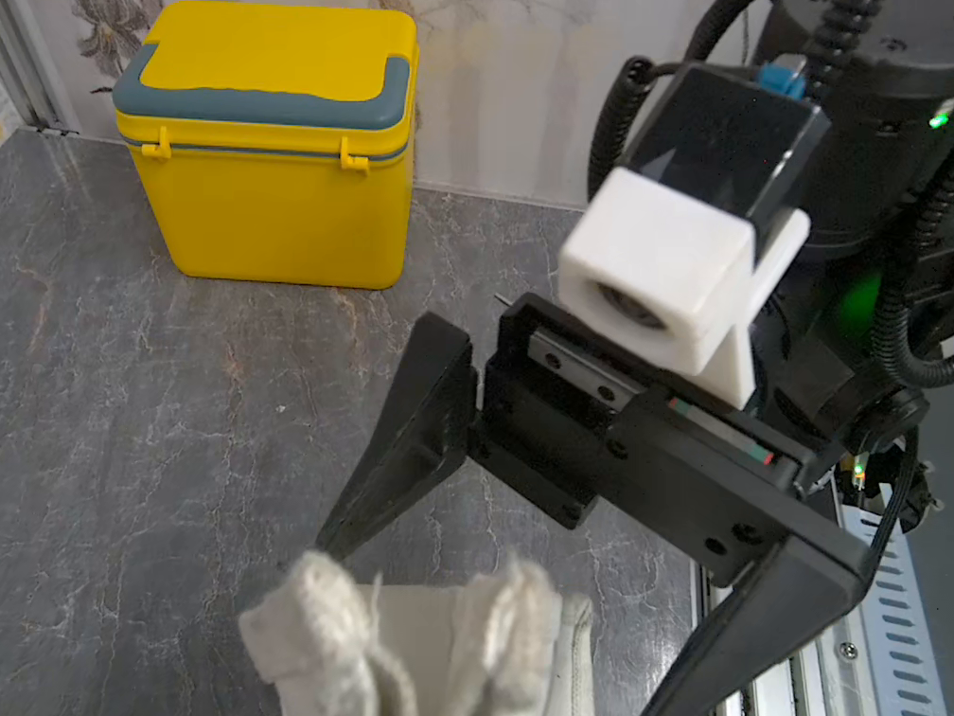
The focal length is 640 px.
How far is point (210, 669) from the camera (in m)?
0.379
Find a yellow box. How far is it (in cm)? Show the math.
Location: (273, 155)
Opposite edges: (123, 136), (414, 151)
Span in pixels = √((414 − 123)² + (151 − 136)²) = 291 px
Physical span ≈ 20.0 cm
Depth = focal length × physical span ÷ span in pixels = 640 × 20.0 ÷ 291 = 44.0 cm
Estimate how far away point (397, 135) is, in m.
0.424
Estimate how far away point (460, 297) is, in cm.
53.4
